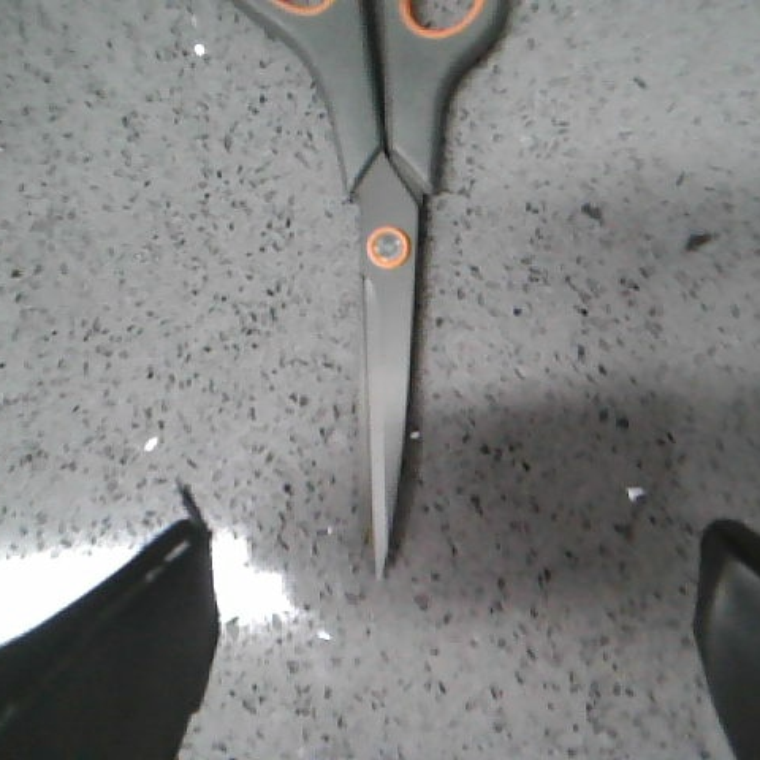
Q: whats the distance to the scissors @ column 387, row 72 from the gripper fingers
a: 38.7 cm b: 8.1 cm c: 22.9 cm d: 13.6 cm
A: d
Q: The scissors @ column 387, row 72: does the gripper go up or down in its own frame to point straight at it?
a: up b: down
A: a
